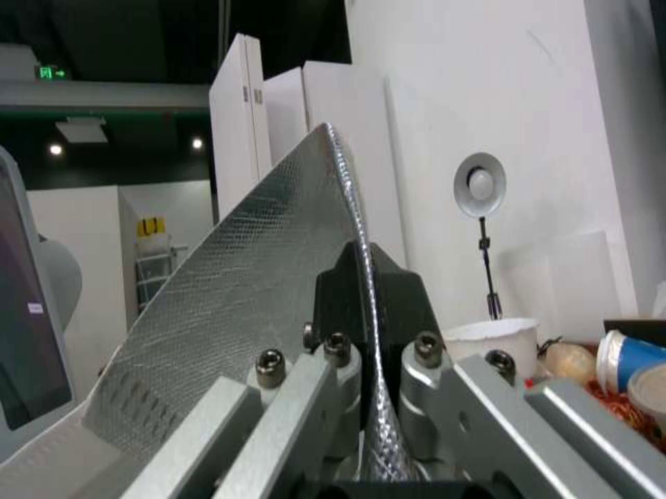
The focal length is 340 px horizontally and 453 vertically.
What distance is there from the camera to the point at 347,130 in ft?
4.984

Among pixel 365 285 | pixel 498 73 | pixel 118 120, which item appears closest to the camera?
pixel 365 285

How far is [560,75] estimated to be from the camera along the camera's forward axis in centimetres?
88.0

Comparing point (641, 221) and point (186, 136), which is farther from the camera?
point (186, 136)

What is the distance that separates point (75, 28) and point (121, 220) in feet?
4.735

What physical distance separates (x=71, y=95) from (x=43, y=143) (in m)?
1.561

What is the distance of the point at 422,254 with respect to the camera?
148.9 centimetres

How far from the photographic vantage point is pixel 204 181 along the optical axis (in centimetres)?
538.2

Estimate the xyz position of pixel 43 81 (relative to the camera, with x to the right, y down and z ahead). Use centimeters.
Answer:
(-283.3, -124.2, 323.7)

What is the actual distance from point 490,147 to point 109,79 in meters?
4.141

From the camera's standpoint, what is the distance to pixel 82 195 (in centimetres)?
280.2

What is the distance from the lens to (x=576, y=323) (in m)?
0.866

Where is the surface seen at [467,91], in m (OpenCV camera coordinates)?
(0.461, -0.420, 1.173)

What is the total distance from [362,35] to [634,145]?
1.345m

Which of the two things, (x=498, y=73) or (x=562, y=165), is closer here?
(x=562, y=165)

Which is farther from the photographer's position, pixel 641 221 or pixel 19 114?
pixel 19 114

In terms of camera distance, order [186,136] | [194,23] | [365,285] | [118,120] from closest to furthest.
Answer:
[365,285], [194,23], [118,120], [186,136]

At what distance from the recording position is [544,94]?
36.41 inches

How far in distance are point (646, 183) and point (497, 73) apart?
17.88 inches

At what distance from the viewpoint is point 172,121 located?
436.4 centimetres

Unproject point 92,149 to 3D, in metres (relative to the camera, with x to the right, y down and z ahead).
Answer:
(-3.455, -1.095, 4.761)

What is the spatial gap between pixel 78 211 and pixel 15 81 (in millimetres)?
1368

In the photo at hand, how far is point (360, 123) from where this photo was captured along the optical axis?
155.2 cm
